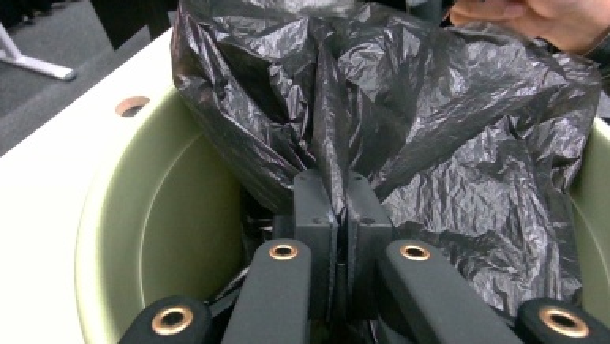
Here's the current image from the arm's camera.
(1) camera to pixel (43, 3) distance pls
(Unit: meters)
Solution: Close to 2.070 meters.
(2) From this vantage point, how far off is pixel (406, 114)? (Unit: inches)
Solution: About 5.5 inches.
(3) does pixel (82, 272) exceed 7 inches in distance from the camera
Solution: no
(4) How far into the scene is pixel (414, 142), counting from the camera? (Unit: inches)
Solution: 5.2 inches.
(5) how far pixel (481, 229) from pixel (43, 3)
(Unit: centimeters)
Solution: Close to 278.6 centimeters.
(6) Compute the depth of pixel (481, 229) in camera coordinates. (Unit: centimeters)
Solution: 11.0 centimeters from the camera.
